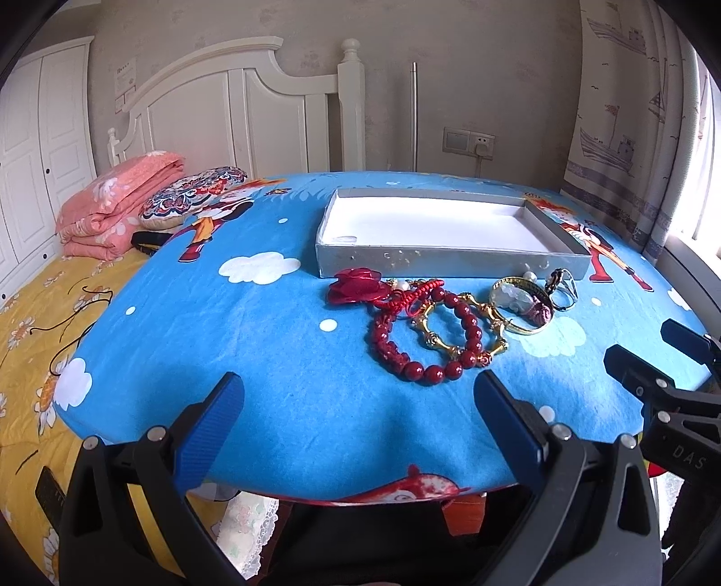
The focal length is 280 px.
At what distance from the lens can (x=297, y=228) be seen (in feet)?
1.101

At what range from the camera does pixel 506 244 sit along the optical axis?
11.56 inches

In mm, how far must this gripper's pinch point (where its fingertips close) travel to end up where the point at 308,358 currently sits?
57

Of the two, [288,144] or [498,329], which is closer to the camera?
[498,329]

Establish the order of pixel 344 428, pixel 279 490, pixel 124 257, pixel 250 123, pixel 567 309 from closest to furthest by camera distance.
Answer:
1. pixel 279 490
2. pixel 344 428
3. pixel 567 309
4. pixel 124 257
5. pixel 250 123

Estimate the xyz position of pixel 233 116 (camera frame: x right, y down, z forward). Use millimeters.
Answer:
(-484, -688, 821)

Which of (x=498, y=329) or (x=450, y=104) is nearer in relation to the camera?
(x=498, y=329)

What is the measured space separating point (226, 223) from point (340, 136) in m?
0.633

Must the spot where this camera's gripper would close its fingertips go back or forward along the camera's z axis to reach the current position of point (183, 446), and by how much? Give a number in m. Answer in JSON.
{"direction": "back", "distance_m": 0.071}

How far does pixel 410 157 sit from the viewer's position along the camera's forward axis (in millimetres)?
846

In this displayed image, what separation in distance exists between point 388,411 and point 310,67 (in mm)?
1041

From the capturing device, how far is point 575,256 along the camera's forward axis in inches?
8.65

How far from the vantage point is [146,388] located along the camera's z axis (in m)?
0.148

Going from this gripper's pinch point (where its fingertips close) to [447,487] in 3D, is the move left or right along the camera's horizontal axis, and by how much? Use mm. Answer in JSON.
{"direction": "right", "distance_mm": 43}

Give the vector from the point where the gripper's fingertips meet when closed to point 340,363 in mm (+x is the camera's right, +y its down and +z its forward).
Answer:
(-12, 7, 43)

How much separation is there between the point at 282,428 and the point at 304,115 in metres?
0.955

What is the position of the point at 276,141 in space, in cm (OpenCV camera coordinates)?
(-29.9, -55.9, 86.1)

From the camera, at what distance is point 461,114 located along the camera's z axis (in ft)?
2.341

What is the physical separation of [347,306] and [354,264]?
0.133ft

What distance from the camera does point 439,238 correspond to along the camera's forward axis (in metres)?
0.302

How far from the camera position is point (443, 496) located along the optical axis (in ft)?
0.349

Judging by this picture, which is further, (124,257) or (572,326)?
(124,257)

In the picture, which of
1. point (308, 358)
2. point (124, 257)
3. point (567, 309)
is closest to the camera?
point (308, 358)

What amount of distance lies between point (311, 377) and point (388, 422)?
5.5 cm

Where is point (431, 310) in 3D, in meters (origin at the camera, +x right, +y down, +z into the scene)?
(0.053, 0.010, 0.204)

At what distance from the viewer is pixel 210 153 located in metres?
0.925

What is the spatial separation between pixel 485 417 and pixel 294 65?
109.5cm
